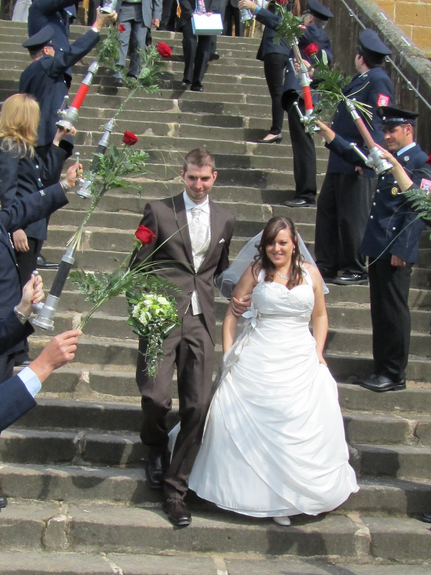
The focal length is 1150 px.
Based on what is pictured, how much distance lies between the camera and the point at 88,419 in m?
7.00

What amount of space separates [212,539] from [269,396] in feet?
2.68

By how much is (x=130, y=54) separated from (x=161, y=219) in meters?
6.53

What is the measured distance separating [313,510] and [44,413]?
182cm

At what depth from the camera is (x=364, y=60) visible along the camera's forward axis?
8947 millimetres

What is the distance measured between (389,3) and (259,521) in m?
14.8

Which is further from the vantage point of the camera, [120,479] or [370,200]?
[370,200]

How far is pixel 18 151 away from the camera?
23.4ft

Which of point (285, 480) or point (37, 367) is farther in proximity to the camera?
point (285, 480)

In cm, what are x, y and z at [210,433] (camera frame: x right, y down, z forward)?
(-3, 80, 623)

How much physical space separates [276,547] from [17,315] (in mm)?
2230

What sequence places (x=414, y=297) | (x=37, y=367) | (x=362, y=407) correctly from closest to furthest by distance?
(x=37, y=367), (x=362, y=407), (x=414, y=297)

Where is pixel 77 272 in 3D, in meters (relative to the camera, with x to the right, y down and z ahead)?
(-0.71, -0.07, 5.89)

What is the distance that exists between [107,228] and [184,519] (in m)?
3.71

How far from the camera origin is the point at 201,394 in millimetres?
6242

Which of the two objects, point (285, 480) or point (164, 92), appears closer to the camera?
point (285, 480)

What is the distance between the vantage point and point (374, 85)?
8748mm

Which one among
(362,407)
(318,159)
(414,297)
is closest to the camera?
(362,407)

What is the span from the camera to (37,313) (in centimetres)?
446

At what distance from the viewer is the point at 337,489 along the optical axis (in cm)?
621

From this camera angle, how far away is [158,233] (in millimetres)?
6594

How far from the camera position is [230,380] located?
632 cm

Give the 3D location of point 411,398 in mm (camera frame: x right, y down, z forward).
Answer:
(1272, 724, 7467)
